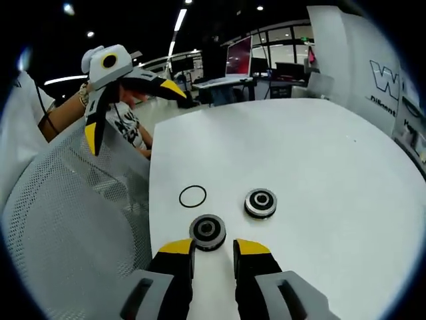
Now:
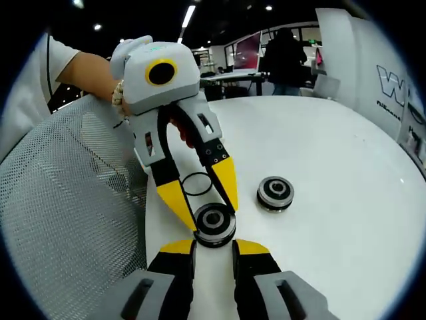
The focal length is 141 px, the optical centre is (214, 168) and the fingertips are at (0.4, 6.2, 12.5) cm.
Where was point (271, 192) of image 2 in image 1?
[256, 203]
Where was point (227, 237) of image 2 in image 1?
[219, 243]
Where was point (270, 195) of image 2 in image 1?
[255, 206]
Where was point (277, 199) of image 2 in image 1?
[261, 210]
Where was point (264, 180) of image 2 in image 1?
[250, 192]
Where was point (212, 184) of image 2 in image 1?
[205, 196]
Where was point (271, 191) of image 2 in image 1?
[256, 203]
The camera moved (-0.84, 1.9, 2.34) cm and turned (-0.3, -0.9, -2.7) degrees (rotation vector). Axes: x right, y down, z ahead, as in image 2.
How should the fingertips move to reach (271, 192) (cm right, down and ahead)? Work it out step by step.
Match in image 1: (256, 203)
Lens distortion: too large to triangulate
Depth by eye ≈ 13.9 cm
Right of the camera ≈ 5.9 cm
Down from the camera ≈ 2.5 cm
From the fingertips = (right, down, depth) - fingertips = (5.9, 2.5, 13.9) - (0.4, 6.2, 12.5) = (5.5, -3.7, 1.4) cm
Would closing now pinch that exact spot? no
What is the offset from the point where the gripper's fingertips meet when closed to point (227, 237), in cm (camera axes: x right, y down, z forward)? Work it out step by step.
Match in image 1: (219, 243)
Lens distortion: small
Corrected for the turn = (219, 243) rotated by (0.3, 0.9, 2.7) degrees = (218, 242)
Shift in x = 218 - 227 = -9 px, too small to triangulate
Depth by eye ≈ 11.5 cm
Right of the camera ≈ 1.1 cm
Down from the camera ≈ 6.1 cm
From the fingertips = (right, down, depth) - fingertips = (1.1, 6.1, 11.5) - (0.4, 6.2, 12.5) = (0.7, -0.1, -1.0) cm
Would closing now pinch that exact spot? yes
